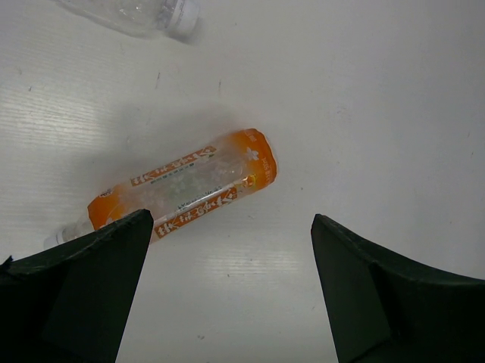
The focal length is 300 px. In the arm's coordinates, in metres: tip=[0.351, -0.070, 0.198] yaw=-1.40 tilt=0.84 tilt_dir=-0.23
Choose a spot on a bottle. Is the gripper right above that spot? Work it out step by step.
Bottle: pixel (235, 166)
Going straight down, the gripper lands at: (180, 186)
Gap right in the picture ≈ 0.050 m
Gap up in the picture ≈ 0.017 m
Picture right, in the arm's axes = (cos(yaw), sin(yaw)) = (cos(-1.40), sin(-1.40)) = (0.170, -0.985)
Picture up, in the arm's axes = (-sin(yaw), cos(yaw)) = (0.985, 0.170)
Move = gap right × picture right + gap up × picture up = 0.050 × (0.170, -0.985) + 0.017 × (0.985, 0.170) = (0.025, -0.046) m
Goal = tip + move = (0.351, -0.070) + (0.025, -0.046) = (0.376, -0.116) m
Length of the move = √(0.025² + (-0.046)²) = 0.052 m
Lined up (within 0.02 m)? 0.052 ≥ 0.02, so no
